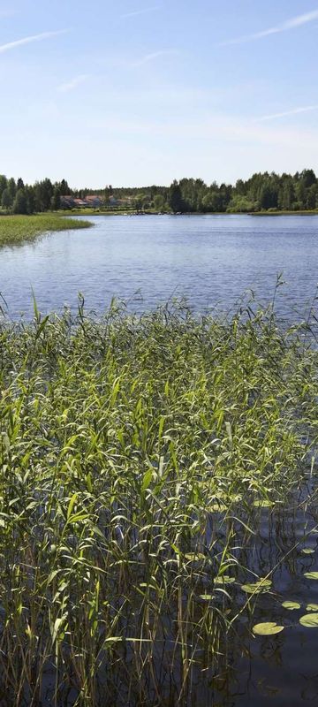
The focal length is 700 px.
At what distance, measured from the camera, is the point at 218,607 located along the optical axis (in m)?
6.96

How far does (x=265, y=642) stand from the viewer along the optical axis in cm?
662

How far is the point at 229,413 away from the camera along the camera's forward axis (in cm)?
1029

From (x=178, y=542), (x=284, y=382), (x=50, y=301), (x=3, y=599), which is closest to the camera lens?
(x=3, y=599)

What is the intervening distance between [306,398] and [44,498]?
6509 mm

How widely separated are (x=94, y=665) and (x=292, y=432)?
510 centimetres

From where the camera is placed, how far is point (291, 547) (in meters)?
8.27

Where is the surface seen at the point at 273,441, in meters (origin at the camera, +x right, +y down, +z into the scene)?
(1.32, 1.02, 8.04)

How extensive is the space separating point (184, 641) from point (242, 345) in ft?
26.0

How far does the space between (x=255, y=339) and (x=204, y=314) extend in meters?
10.7

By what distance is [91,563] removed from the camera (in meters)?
5.50

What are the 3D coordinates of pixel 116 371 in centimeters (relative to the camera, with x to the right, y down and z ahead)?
(-71, 30, 1159)

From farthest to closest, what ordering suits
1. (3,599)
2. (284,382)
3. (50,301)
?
1. (50,301)
2. (284,382)
3. (3,599)

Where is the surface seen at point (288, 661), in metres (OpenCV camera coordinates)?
(1.19, 2.82, 6.38)

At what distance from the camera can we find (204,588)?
23.9 ft

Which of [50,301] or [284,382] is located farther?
[50,301]

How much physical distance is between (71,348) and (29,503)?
781 cm

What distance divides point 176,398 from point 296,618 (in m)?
3.30

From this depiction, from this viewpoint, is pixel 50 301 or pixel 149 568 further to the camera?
pixel 50 301

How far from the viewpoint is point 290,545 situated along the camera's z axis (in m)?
8.30

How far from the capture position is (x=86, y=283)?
3884cm

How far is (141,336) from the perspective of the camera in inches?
591
